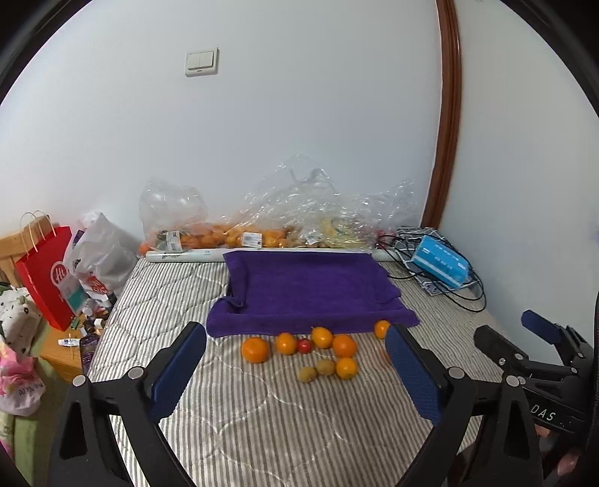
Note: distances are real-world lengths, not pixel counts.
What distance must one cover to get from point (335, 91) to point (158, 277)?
67.5cm

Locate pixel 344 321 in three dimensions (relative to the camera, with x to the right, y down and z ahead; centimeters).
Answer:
(8.4, 10.7, 38.1)

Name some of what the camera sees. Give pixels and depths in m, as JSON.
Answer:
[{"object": "grey-striped quilted mattress", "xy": [262, 423], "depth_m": 0.243}]

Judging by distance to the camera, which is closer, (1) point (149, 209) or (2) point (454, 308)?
(1) point (149, 209)

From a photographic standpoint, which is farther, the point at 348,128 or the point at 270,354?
the point at 348,128

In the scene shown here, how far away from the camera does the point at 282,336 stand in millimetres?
345

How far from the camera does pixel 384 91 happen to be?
523 millimetres

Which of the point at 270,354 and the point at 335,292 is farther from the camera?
the point at 335,292

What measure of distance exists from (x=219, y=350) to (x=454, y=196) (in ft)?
2.756

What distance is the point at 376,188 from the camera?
0.695 m

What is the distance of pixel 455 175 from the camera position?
629 millimetres

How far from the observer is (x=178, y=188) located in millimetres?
405

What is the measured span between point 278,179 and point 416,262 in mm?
416

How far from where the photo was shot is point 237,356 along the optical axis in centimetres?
33.2

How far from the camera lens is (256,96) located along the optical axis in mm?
487

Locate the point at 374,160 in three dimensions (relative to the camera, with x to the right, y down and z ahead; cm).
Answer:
(24.5, -31.1, 64.2)

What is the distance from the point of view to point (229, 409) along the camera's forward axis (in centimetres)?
25.5

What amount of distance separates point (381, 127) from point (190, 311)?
0.712 metres
